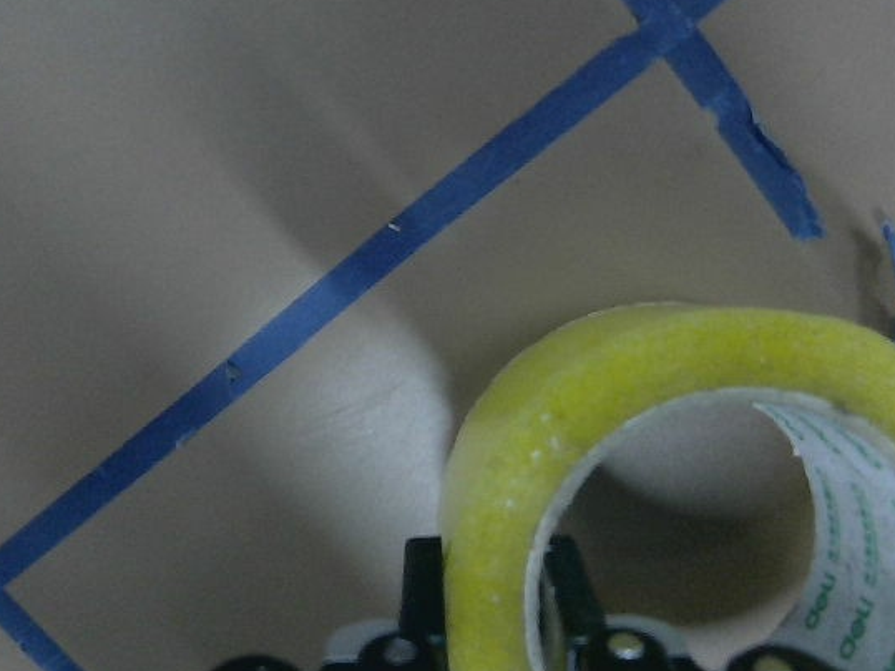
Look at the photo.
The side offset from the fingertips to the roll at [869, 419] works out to 6 centimetres to the right.
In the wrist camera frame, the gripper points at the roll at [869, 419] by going up.
